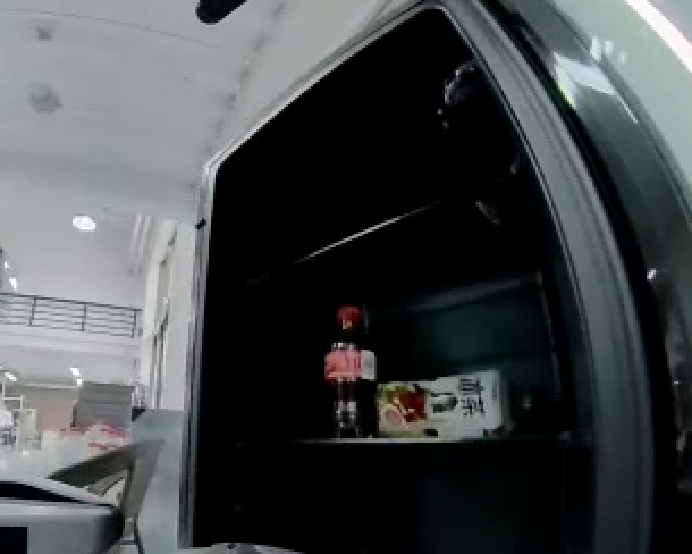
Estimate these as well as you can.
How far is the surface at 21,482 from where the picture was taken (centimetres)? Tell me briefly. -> The camera is separated from the surface at 21,482 by 12 centimetres.
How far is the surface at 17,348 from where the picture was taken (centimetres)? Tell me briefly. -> The camera is separated from the surface at 17,348 by 319 centimetres.
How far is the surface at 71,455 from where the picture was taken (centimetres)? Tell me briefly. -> The camera is separated from the surface at 71,455 by 140 centimetres.
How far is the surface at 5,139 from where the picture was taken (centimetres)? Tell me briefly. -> The camera is separated from the surface at 5,139 by 198 centimetres.
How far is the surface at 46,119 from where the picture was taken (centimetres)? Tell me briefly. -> The camera is separated from the surface at 46,119 by 202 centimetres.
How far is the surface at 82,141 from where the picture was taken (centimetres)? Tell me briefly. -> The camera is separated from the surface at 82,141 by 233 centimetres.
